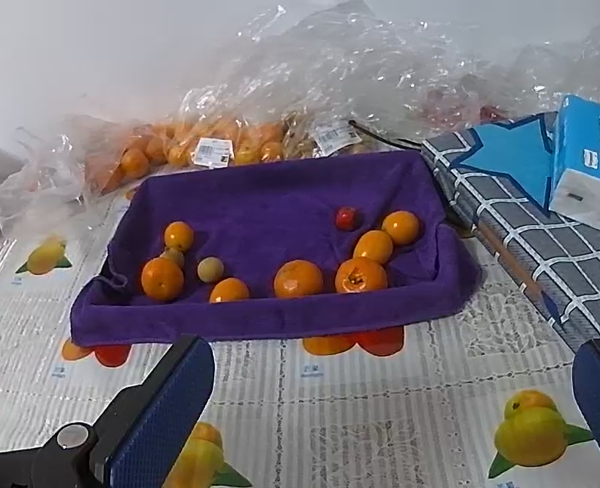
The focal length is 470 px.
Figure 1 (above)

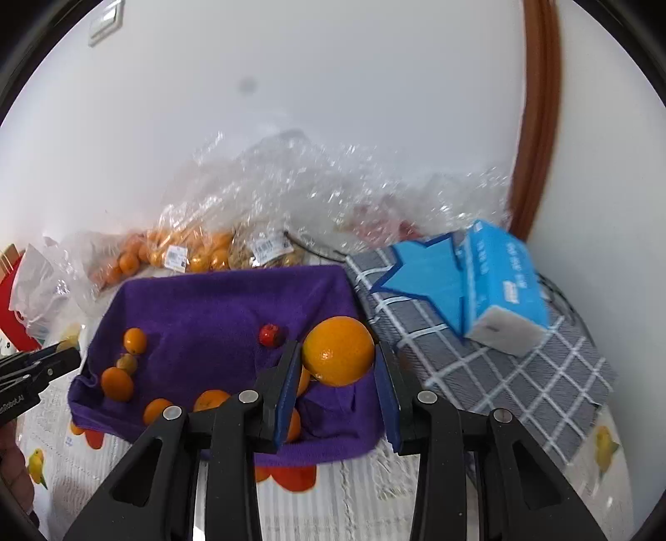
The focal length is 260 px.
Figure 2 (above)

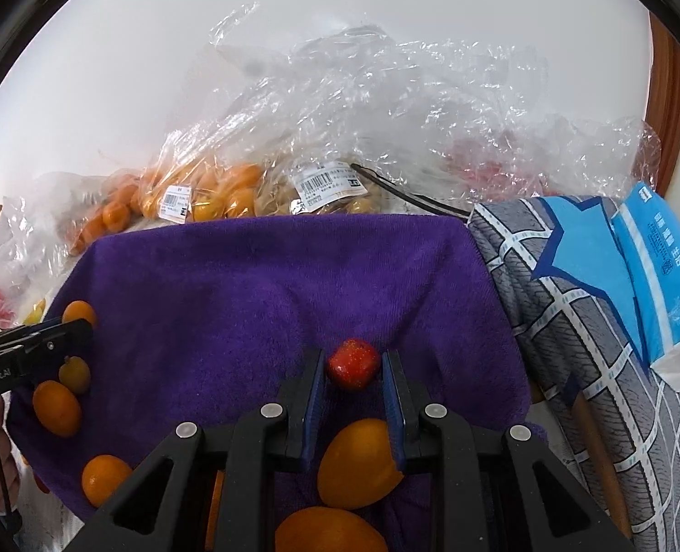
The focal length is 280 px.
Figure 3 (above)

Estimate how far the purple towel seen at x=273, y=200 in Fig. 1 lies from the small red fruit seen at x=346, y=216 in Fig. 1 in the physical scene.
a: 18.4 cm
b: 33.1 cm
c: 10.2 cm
c
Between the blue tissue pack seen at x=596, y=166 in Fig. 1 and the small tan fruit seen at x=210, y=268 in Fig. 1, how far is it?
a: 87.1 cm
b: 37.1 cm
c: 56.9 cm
b
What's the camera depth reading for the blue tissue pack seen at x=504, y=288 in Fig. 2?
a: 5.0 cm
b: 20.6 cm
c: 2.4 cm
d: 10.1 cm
b
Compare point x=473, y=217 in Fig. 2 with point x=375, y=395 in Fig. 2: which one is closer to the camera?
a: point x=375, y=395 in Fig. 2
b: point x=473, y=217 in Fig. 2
a
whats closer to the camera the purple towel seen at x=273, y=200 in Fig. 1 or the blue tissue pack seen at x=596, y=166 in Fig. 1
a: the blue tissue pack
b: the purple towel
a
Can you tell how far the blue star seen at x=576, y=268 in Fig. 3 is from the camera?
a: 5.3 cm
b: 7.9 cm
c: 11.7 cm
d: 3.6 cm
c
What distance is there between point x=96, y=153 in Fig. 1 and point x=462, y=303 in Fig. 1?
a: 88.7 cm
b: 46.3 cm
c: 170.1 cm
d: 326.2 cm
b
